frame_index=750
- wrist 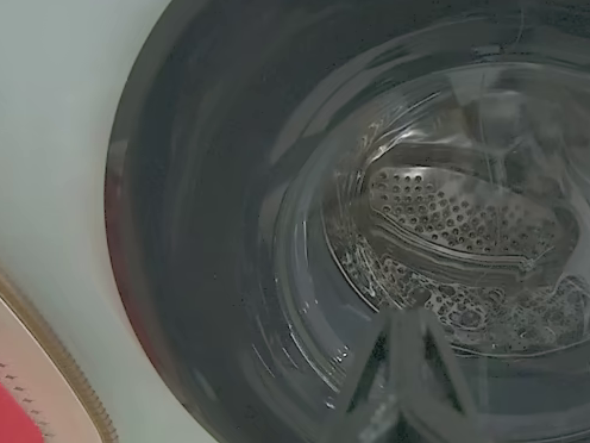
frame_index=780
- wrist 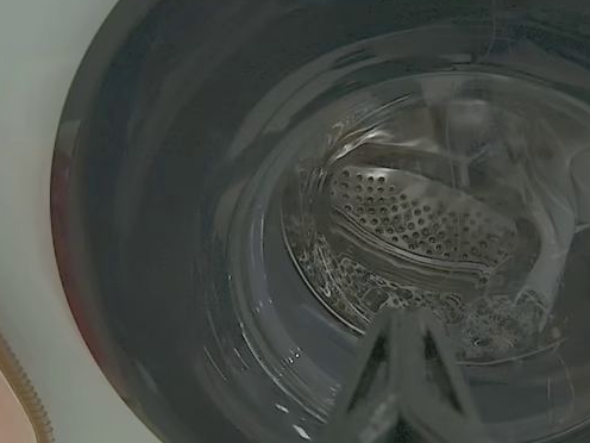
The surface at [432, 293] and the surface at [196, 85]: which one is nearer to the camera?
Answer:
the surface at [196, 85]
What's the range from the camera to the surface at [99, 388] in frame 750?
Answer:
0.512 m
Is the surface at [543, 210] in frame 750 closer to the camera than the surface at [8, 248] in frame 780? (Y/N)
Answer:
Y
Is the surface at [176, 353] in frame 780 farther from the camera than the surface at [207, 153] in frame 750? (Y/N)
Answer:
Y
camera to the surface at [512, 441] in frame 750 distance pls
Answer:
0.426 m
